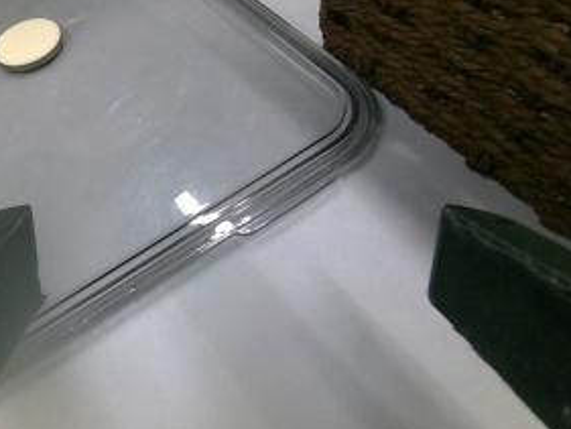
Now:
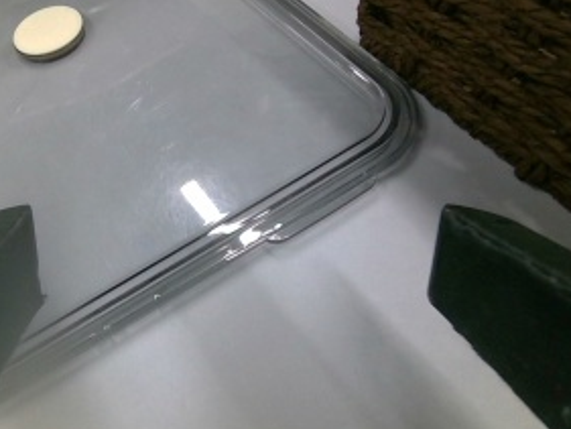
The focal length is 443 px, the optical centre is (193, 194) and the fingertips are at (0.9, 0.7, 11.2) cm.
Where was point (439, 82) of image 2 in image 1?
[395, 80]
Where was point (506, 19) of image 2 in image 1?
[447, 20]
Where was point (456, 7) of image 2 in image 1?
[403, 10]
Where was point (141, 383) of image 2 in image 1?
[119, 372]
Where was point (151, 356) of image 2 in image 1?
[129, 347]
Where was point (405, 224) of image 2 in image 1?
[366, 214]
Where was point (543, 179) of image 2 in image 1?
[489, 168]
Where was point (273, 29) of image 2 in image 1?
[242, 35]
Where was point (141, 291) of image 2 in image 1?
[118, 285]
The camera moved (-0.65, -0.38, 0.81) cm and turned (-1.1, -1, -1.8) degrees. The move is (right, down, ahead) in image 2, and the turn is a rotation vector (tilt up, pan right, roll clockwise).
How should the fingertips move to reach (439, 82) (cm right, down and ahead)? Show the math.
In image 1: (395, 80)
Lens distortion: small
Without the rotation = (395, 80) rotated by (1.1, 1, 1.8) degrees = (409, 77)
Shift in x = 409 - 439 = -30 px
Pixels from centre = 409 - 193 = 216 px
Depth = (focal length * move right - pixels from centre * move ahead) / shift = (443 * (-0.65) - 216 * 0.81) / (-30) = (-287.95 - 174.96) / (-30) = -462.91 / (-30) = 15.4 cm
Right of the camera = (x - centre x) * depth / focal length = (439 - 193) * 15.4 / 443 = 8.6 cm
Down from the camera = (y - centre y) * depth / focal length = (82 - 194) * 15.4 / 443 = -3.9 cm
From the fingertips = (right, down, depth) - fingertips = (8.6, -3.9, 15.4) - (0.9, 0.7, 11.2) = (7.7, -4.6, 4.2) cm
Between the fingers? no
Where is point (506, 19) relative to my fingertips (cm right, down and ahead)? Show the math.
In image 1: (447, 20)
Lens distortion: small
Without the rotation = (447, 20) rotated by (1.1, 1, 1.8) degrees = (465, 17)
Shift in x = 465 - 506 = -41 px
Pixels from centre = 465 - 193 = 272 px
Depth = (focal length * move right - pixels from centre * move ahead) / shift = (443 * (-0.65) - 272 * 0.81) / (-41) = (-287.95 - 220.32) / (-41) = -508.27 / (-41) = 12.4 cm
Right of the camera: about 8.9 cm
Down from the camera: about -5.0 cm
From the fingertips = (right, down, depth) - fingertips = (8.9, -5.0, 12.4) - (0.9, 0.7, 11.2) = (8.0, -5.7, 1.2) cm
Between the fingers? no
